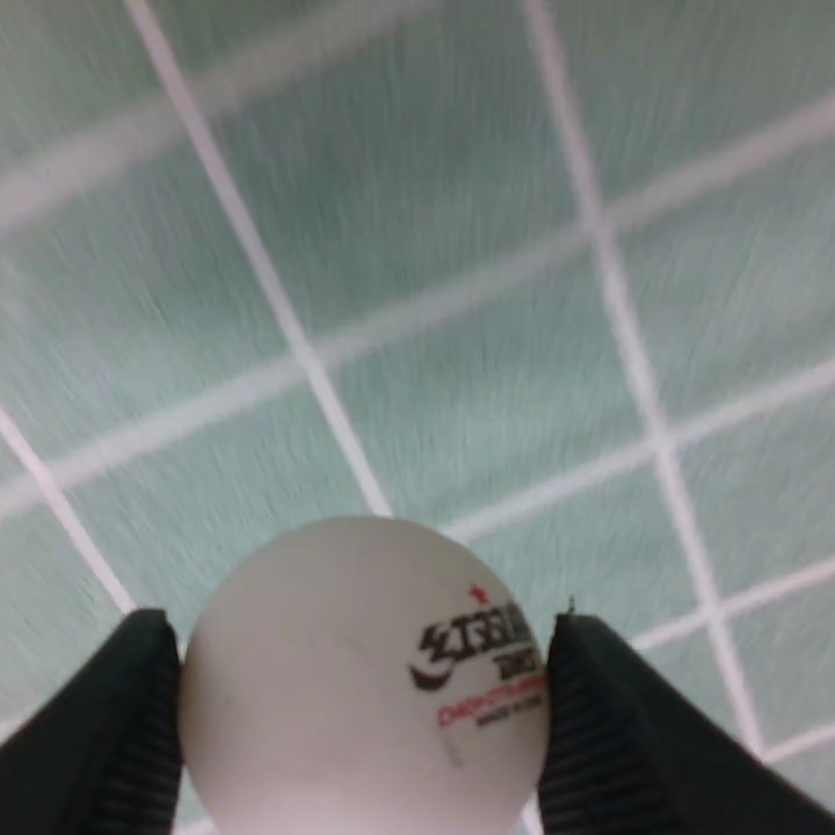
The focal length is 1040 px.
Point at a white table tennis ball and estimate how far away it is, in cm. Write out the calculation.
Position in the image: (368, 711)
Edges: (182, 676), (543, 676)
Apparent size = 543 − 182 = 361 px
Actual size ≈ 3.6 cm
Distance from the camera = focal length × actual size ÷ apparent size = 1040 × 3.6 ÷ 361 = 10.4 cm
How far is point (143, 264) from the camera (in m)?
0.149
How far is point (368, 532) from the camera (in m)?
0.105
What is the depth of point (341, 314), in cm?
15.6
